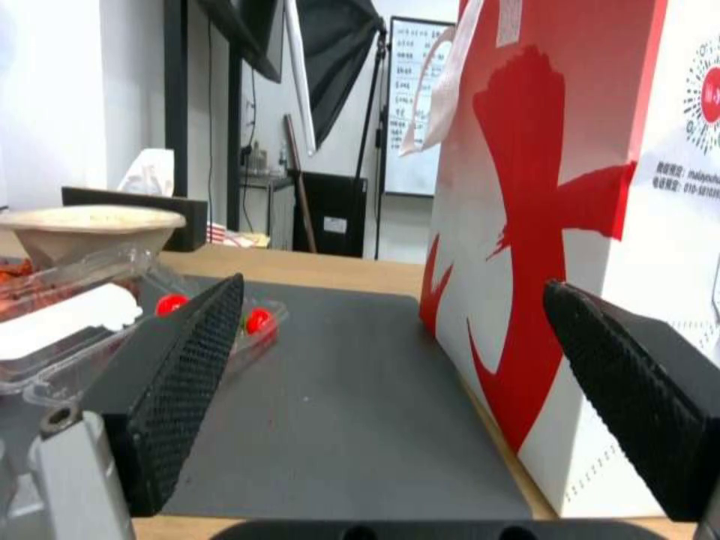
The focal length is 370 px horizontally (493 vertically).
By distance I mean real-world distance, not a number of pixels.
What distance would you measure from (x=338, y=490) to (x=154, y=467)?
174 millimetres

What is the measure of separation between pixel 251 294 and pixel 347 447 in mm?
313

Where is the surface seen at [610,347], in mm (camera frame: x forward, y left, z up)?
(93, -64, -15)

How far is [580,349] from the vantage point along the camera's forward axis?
0.105 metres

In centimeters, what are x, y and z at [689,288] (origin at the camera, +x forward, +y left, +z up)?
(20.9, -18.9, -0.8)

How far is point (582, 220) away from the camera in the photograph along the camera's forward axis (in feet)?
0.695

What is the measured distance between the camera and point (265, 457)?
0.248 m

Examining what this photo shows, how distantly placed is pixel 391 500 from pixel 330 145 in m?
2.567

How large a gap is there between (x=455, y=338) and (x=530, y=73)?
0.200 m

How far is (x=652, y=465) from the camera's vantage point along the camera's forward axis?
82mm

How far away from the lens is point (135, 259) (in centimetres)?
41.8

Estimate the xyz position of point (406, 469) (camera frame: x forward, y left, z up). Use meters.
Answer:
(0.250, -0.031, -0.103)

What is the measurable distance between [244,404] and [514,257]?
0.755 feet

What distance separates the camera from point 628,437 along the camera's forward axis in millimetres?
89

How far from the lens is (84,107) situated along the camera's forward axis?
28.62 inches

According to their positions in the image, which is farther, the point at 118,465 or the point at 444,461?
the point at 444,461

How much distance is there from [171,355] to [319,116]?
1.301 m

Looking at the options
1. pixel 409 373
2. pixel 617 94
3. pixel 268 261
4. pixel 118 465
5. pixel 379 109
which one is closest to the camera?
pixel 118 465

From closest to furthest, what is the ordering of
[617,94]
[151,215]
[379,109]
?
[617,94] < [151,215] < [379,109]

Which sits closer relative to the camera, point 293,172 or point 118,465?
point 118,465

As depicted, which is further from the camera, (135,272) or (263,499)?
(135,272)

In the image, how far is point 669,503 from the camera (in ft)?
0.256

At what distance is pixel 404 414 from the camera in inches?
12.08
